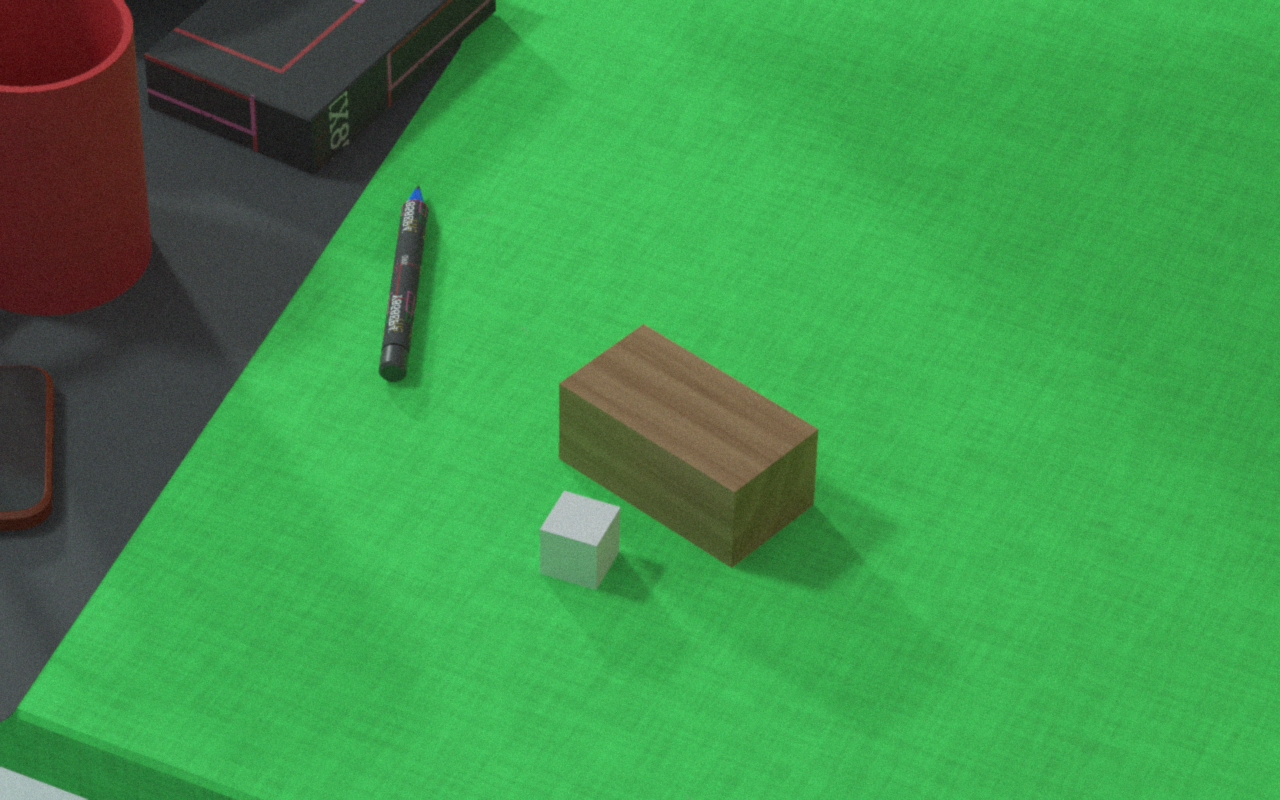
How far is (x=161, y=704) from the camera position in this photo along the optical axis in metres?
1.23

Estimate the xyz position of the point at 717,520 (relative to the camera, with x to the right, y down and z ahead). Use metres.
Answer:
(0.024, 0.038, 1.269)

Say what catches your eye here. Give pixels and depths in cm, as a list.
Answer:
- cube (579, 540): 125.7 cm

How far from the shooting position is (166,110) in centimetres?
144.5

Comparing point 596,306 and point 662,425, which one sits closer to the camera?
point 662,425

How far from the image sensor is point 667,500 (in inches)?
50.49

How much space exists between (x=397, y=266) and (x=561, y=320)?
0.06m

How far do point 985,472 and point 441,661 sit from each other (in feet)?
0.64

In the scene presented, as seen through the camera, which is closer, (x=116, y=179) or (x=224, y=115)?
(x=116, y=179)

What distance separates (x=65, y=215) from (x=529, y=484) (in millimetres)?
182

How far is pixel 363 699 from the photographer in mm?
1231

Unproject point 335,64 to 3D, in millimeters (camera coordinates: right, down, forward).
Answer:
(-108, -119, 1429)

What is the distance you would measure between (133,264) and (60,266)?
0.03 metres

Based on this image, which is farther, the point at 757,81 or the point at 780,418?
the point at 757,81

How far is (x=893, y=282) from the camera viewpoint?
1383mm

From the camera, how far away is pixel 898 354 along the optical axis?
1355 millimetres

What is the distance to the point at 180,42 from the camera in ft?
4.72

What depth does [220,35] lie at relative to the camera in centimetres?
144.1
